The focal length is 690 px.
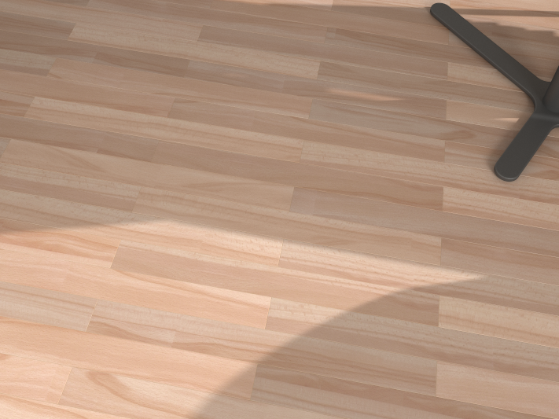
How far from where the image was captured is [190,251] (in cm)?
182

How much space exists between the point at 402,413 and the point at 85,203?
97 centimetres

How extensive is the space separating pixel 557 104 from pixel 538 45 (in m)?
0.33

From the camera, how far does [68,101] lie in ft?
6.86

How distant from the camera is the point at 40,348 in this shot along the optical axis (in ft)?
5.48

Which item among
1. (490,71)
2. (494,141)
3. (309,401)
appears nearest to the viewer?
(309,401)

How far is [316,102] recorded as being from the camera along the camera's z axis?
6.96ft

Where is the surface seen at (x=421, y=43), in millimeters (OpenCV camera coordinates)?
(482, -560, 2286)

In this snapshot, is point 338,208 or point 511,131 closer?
point 338,208

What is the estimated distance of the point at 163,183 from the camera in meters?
1.94

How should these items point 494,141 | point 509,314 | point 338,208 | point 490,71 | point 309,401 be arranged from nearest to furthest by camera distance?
1. point 309,401
2. point 509,314
3. point 338,208
4. point 494,141
5. point 490,71

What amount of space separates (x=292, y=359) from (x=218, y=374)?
0.17 m

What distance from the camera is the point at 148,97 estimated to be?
2111 millimetres

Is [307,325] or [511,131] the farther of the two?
[511,131]

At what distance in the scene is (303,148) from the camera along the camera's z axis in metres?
2.02

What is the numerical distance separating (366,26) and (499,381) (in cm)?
124

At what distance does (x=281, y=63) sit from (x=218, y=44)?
0.22 metres

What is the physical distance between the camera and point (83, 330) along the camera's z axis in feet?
5.56

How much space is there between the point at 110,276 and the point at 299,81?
85cm

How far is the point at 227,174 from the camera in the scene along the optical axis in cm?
196

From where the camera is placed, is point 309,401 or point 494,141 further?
point 494,141

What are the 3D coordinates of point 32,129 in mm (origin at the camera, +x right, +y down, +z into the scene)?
(-721, -235, 2027)

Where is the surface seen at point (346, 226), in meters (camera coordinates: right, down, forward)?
(0.18, 0.04, 1.88)
